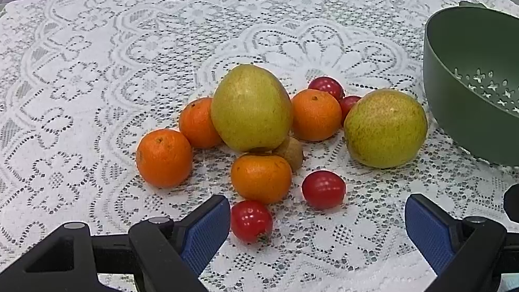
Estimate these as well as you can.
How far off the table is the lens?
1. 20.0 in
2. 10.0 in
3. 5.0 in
2.

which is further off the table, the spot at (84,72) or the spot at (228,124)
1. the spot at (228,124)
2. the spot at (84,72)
1.

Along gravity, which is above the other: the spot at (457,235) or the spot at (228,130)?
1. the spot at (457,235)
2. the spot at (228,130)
1.

